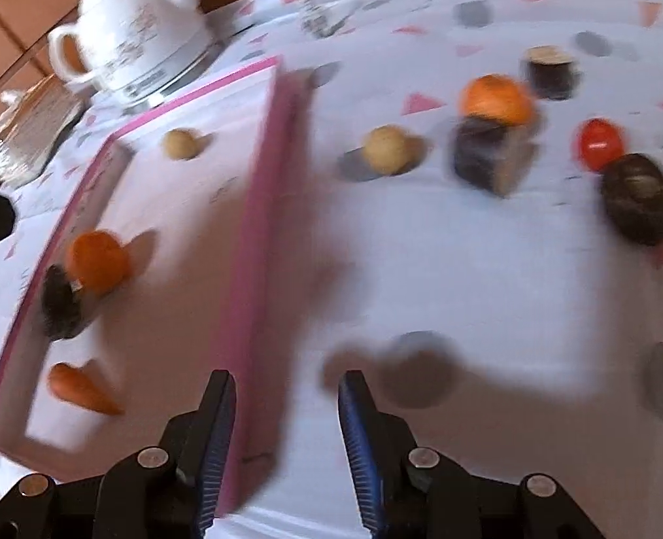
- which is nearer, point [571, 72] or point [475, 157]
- point [475, 157]
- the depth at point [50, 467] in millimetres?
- around 168mm
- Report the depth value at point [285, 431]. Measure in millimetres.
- around 147mm
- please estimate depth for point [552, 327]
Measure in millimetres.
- around 138mm
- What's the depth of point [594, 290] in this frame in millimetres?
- around 140mm
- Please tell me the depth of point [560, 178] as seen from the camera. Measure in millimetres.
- around 174mm
